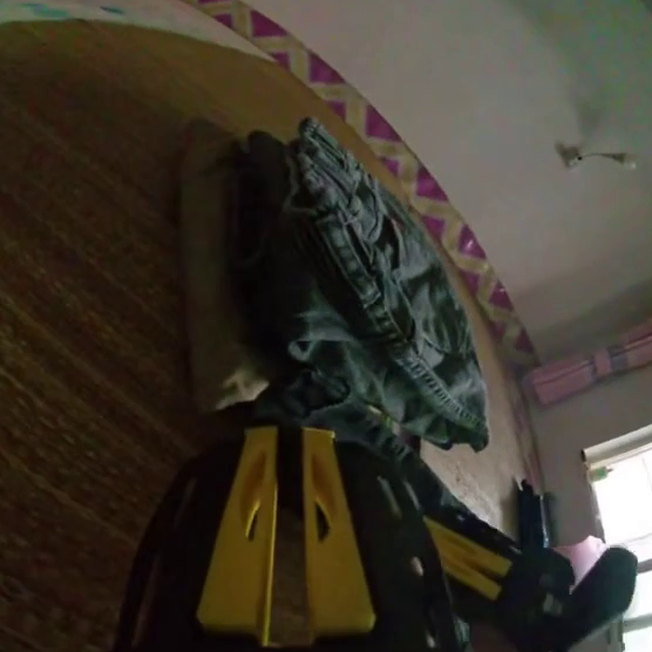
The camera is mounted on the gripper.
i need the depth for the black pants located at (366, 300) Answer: 26.4 centimeters
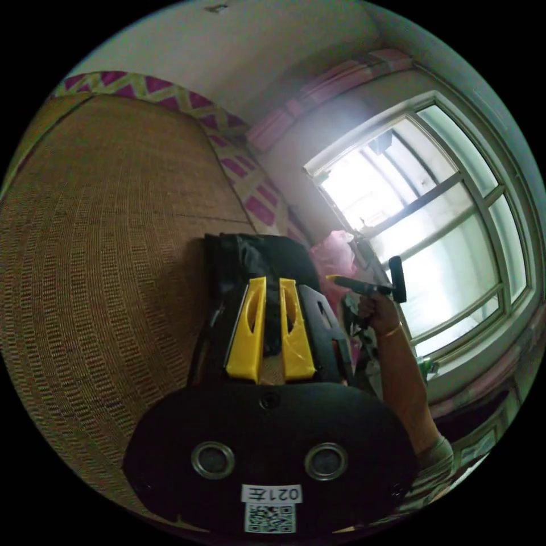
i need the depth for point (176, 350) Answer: 26.7 centimeters
